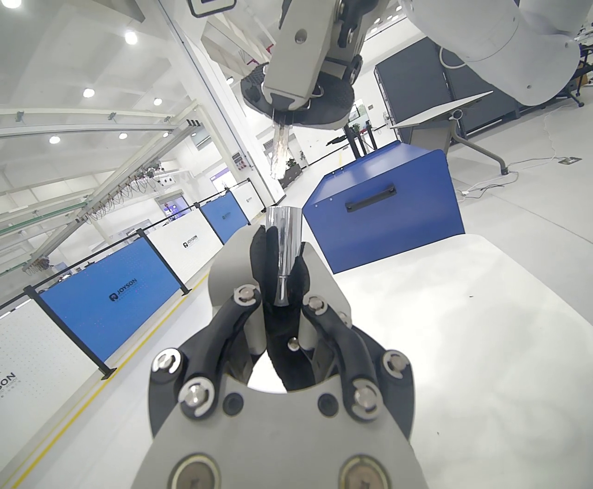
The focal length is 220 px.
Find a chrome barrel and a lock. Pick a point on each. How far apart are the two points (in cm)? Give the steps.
Chrome barrel: at (284, 260), depth ≈ 10.9 cm
Lock: at (284, 223), depth ≈ 11.6 cm
Difference in the image plane ≈ 1.9 cm
Depth difference = 11.6 - 10.9 = 0.7 cm
Total distance = sqrt(difference in the image plane^2 + depth difference^2) = sqrt(1.9^2 + 0.7^2) = 2.0 cm
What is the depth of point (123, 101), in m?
4.317
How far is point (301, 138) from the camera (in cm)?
725.3
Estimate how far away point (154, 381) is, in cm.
6.5
